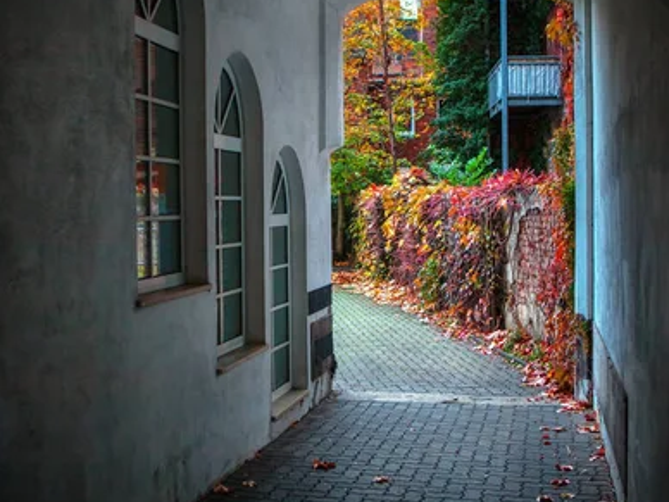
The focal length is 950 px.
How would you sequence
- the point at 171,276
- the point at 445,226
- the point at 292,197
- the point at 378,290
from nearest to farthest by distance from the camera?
the point at 171,276
the point at 292,197
the point at 445,226
the point at 378,290

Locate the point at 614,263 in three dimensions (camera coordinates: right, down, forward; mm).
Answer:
(1994, 85, 6800)

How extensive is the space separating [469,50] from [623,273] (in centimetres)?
2562

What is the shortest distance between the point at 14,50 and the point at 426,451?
17.7 feet

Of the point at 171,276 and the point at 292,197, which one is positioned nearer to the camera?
the point at 171,276

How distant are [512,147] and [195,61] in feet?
76.4

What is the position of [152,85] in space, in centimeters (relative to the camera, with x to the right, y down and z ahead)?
(-124, -112, 640)

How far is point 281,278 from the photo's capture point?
9746mm

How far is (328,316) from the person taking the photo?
1101cm

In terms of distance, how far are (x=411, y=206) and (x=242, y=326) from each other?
1273 cm

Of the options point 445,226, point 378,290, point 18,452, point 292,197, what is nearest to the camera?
point 18,452

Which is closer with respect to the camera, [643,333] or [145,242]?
[643,333]

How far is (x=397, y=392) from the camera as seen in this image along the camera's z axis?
38.1 ft

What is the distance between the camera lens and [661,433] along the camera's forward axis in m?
4.08

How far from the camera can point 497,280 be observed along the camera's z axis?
646 inches

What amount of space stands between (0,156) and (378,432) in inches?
227

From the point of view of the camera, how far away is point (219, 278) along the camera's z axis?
7.92 meters

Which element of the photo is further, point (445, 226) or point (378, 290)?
point (378, 290)

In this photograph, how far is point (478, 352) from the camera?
49.1 ft

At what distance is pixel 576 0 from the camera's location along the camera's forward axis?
1075cm

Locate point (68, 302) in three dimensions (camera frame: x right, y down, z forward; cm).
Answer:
(-135, 26, 479)

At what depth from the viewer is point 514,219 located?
1541cm

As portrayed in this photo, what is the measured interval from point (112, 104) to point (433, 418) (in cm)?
556
